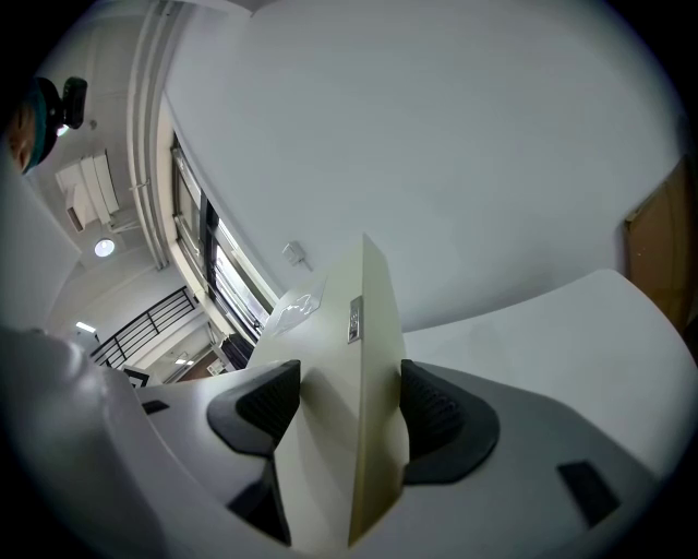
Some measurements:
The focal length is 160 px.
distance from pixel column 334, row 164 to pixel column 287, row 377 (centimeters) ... 56.8
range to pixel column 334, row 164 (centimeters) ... 46.3
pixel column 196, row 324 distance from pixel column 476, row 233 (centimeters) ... 563.0
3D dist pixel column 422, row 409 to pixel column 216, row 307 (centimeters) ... 458.9
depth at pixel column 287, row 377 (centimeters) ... 9.7
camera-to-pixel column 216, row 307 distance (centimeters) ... 331.2
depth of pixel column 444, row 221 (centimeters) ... 39.7
